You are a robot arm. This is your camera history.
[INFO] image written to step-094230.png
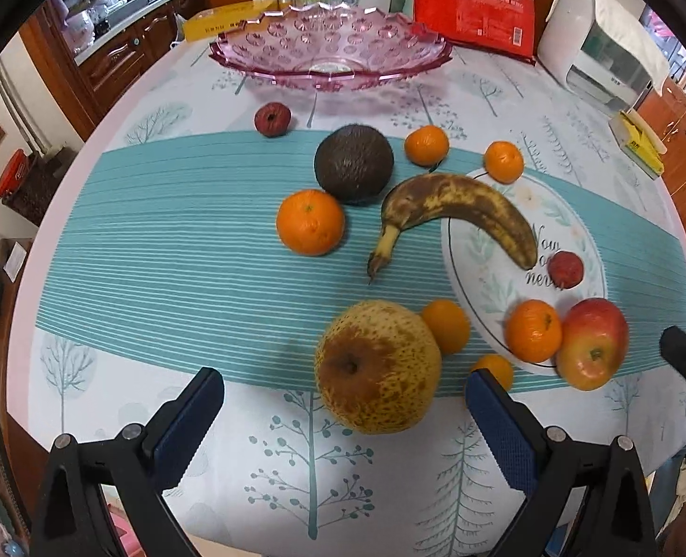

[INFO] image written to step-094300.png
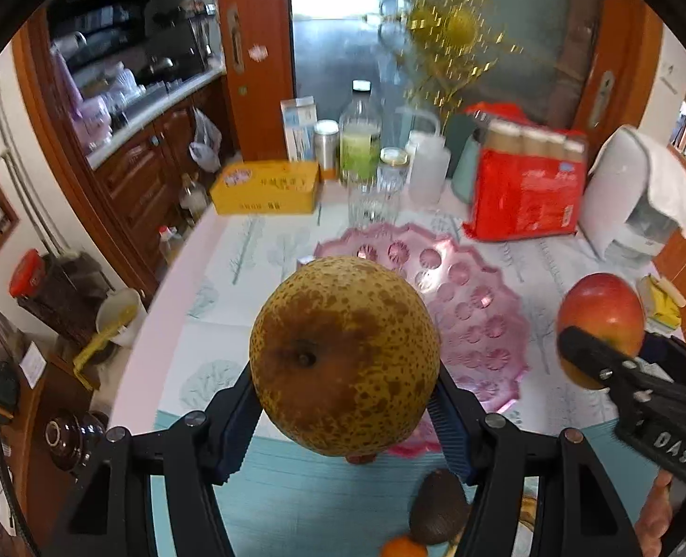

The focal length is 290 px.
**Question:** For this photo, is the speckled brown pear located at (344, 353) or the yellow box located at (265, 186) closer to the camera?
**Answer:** speckled brown pear

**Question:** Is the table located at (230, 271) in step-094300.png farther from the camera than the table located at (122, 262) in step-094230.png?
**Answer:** Yes

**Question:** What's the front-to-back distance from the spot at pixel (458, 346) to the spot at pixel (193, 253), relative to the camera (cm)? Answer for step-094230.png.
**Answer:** 3.8

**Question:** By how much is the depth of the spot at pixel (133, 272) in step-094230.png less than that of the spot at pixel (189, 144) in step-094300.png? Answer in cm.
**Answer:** 116.2

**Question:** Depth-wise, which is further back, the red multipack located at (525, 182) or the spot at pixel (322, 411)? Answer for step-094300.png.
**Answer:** red multipack located at (525, 182)

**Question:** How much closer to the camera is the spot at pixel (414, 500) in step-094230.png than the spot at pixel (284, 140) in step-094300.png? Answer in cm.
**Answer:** 41.1

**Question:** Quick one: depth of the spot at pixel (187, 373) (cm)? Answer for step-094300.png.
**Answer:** 30.8

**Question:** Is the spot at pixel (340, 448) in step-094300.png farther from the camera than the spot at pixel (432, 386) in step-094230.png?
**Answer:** No

